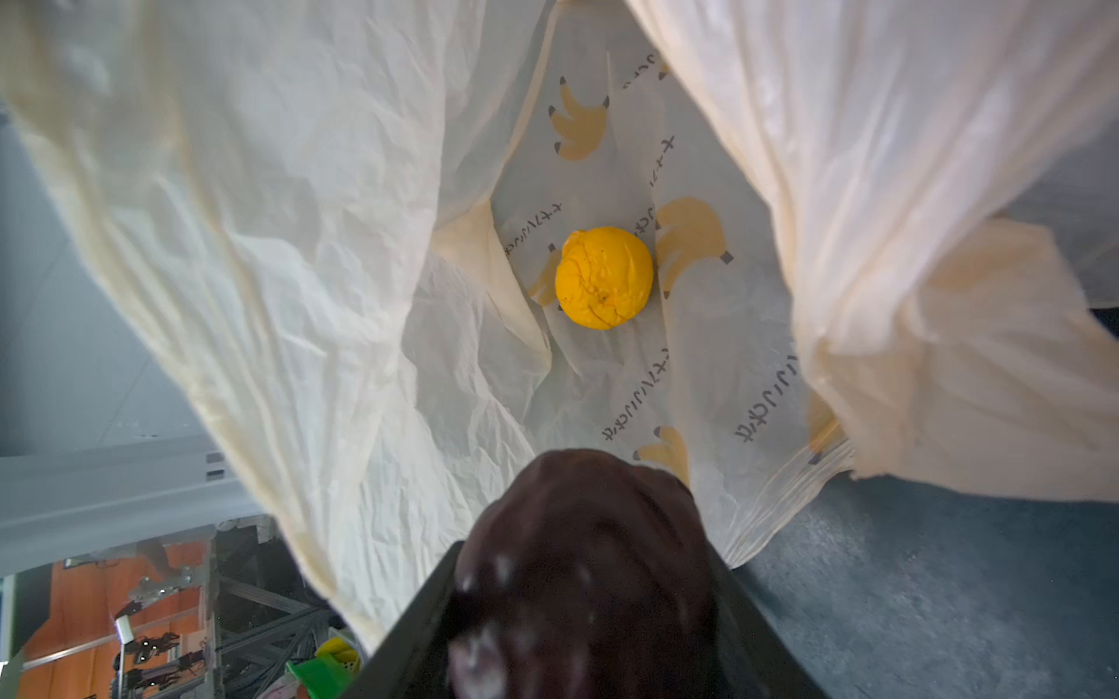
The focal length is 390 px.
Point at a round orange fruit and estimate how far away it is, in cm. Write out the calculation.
Location: (605, 276)
Edges: (575, 322), (622, 229)
Size in the image = √((622 - 575)² + (322 - 229)²) = 104 px
Real size ≈ 6.4 cm
Depth = focal length × real size / size in the image = 390 × 6.4 / 104 = 24.0 cm
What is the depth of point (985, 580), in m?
0.16
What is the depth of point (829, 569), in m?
0.20
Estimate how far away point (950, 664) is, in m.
0.17
